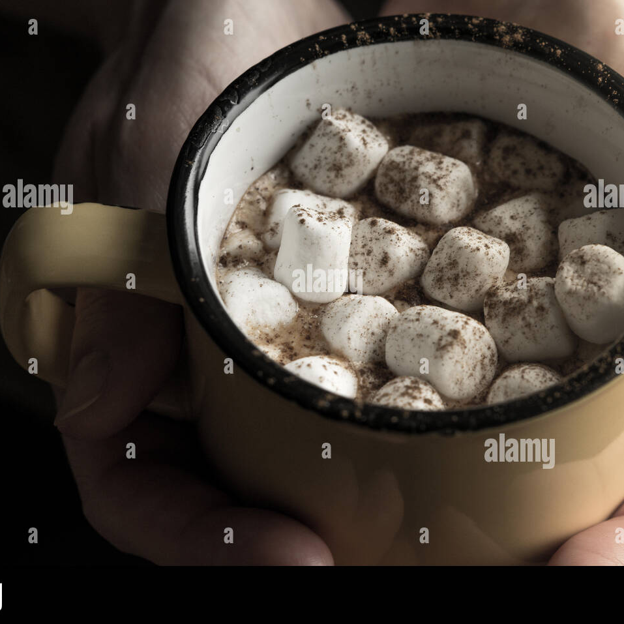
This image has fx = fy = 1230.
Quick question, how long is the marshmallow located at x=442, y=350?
1.8 cm, roughly.
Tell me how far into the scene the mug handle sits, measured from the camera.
20.0 cm, roughly.
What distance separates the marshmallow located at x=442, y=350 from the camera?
About 19.4 cm.
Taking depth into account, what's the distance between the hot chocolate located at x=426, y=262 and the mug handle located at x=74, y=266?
I get 6.1 cm.
